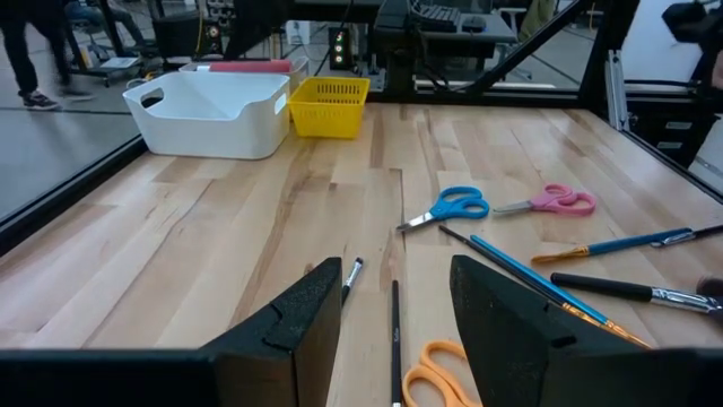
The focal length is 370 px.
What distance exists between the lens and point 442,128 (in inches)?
24.02

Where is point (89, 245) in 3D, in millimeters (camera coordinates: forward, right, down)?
(344, -261, 36)

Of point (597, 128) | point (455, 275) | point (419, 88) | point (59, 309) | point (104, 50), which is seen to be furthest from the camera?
point (104, 50)

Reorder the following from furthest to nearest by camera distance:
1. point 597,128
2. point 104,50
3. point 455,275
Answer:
point 104,50, point 597,128, point 455,275

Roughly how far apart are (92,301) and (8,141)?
132.67 inches

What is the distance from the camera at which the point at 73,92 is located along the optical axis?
3.545 m

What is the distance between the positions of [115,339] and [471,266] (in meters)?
0.270

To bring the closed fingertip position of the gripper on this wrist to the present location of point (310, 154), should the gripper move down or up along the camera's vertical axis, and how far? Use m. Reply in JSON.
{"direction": "up", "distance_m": 0.094}

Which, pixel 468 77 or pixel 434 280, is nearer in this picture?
pixel 434 280

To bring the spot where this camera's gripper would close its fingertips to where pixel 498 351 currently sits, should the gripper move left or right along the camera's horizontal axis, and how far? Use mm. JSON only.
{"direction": "right", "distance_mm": 18}

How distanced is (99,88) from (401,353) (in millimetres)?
4481

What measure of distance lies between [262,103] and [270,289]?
0.864 feet

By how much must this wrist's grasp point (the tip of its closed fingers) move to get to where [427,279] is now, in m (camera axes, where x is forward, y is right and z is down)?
(0.202, 0.043, 0.042)

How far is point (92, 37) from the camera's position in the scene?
13.061 feet

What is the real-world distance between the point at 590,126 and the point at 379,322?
56.8cm

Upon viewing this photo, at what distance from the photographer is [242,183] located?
448 millimetres

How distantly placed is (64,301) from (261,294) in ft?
0.504

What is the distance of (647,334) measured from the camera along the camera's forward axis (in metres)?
0.265

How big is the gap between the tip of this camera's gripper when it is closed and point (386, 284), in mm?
201

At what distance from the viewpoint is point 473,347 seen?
89 millimetres

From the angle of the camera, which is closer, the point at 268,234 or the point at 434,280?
the point at 434,280

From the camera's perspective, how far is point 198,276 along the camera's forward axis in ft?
1.020

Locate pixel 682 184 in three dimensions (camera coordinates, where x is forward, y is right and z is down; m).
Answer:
(0.457, 0.402, -0.029)

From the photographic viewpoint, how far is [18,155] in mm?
2450

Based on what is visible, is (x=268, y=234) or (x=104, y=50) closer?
(x=268, y=234)

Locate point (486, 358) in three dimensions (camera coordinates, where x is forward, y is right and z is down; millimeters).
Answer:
(82, 28, 34)

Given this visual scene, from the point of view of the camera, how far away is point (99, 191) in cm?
42.8
